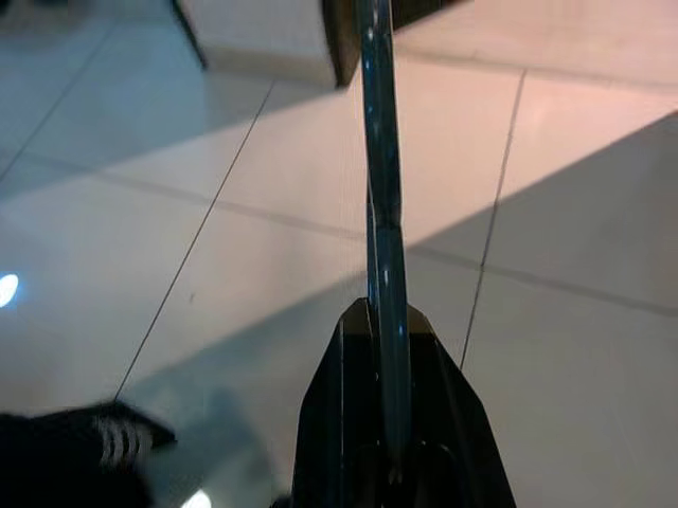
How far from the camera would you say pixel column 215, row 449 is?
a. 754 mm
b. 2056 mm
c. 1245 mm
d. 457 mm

a. 754 mm

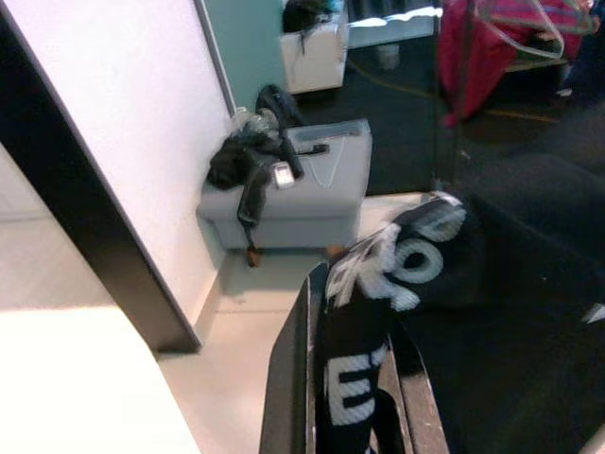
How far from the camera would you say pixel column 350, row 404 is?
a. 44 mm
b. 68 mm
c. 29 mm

b. 68 mm

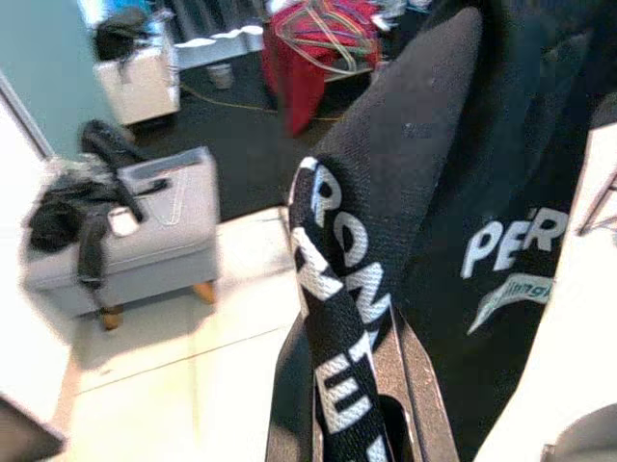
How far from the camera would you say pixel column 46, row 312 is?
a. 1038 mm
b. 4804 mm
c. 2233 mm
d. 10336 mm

a. 1038 mm

